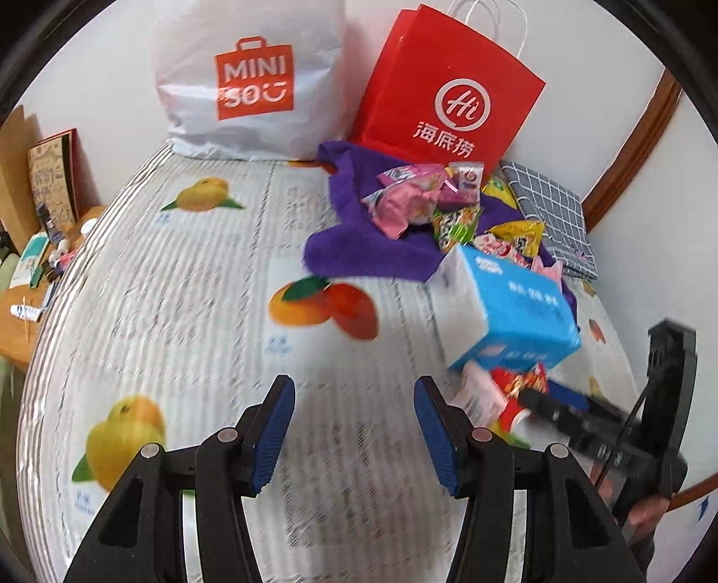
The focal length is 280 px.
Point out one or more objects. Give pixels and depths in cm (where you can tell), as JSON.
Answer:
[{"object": "wooden bedside table", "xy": [16, 338]}, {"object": "grey checked cloth", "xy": [552, 215], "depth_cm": 46.5}, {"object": "red packet", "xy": [521, 386], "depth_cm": 19.5}, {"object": "white Miniso bag", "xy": [251, 81]}, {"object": "fruit-print bed sheet", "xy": [180, 292], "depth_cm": 17.0}, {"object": "red paper bag", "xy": [449, 90], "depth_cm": 26.1}]

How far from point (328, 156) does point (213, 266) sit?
0.222 metres

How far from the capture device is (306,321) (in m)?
0.191

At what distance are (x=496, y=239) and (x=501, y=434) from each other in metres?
0.293

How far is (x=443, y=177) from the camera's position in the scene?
27.3cm

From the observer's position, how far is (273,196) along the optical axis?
0.866ft

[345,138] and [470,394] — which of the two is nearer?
[470,394]

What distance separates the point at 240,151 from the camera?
28.8 centimetres

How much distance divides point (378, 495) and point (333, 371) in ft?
0.278

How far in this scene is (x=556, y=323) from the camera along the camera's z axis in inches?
7.85

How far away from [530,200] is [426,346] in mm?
420

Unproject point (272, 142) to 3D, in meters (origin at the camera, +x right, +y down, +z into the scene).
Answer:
(-0.102, -0.209, 0.285)

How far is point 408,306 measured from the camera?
0.763ft

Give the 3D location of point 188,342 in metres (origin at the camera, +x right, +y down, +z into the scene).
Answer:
(-0.107, 0.020, 0.153)

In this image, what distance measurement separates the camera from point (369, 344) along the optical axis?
0.198 meters

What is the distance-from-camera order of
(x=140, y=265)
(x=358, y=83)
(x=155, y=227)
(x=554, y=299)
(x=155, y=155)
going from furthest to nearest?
(x=358, y=83)
(x=155, y=155)
(x=554, y=299)
(x=155, y=227)
(x=140, y=265)

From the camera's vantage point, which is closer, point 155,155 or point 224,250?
point 224,250

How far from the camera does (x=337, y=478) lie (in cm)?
13.6
